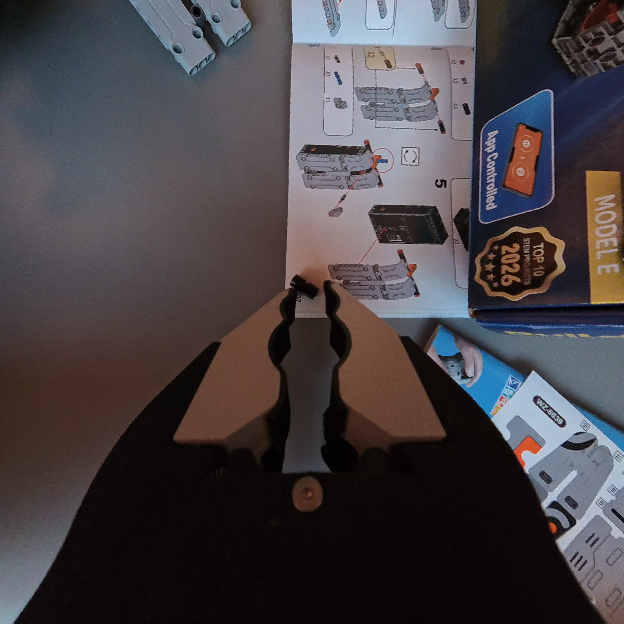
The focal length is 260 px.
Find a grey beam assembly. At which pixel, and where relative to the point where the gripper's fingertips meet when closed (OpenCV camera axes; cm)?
(199, 30), offset (-7.1, -16.7, 1.5)

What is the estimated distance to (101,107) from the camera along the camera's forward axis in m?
0.173

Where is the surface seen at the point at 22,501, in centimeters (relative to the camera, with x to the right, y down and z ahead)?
(-15.9, 10.4, 14.4)

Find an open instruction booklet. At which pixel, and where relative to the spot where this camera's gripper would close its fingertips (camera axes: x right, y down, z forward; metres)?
[371, 169], offset (0.039, -0.077, 0.012)

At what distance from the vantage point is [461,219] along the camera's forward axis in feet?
0.534

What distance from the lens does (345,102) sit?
0.166 metres

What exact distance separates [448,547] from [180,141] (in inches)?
8.85

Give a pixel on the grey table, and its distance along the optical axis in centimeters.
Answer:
[135,202], 16.6 centimeters

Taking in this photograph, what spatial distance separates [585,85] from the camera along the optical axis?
10.0 cm

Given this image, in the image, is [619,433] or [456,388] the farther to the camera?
[619,433]

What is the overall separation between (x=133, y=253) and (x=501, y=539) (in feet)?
0.652

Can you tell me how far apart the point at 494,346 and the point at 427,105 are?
156 mm

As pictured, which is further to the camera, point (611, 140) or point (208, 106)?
point (208, 106)

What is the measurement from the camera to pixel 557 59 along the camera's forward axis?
0.109 meters

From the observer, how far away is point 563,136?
103 millimetres

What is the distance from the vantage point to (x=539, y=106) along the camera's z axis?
0.111 meters

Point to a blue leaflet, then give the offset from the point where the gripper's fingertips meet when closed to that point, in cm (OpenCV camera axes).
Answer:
(472, 371), offset (9.2, 4.7, -0.5)

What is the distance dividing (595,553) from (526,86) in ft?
0.769

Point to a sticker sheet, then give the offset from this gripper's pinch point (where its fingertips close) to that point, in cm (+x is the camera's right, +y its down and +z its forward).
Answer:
(573, 472), offset (14.3, 10.0, -1.2)

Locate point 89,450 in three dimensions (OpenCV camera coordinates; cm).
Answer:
(-12.5, 7.8, 14.7)

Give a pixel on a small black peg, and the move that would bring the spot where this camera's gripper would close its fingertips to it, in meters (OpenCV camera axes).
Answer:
(305, 286), offset (-0.002, -0.002, -0.002)

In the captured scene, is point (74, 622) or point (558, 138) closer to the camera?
point (74, 622)

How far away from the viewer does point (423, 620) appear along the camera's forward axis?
0.037 metres
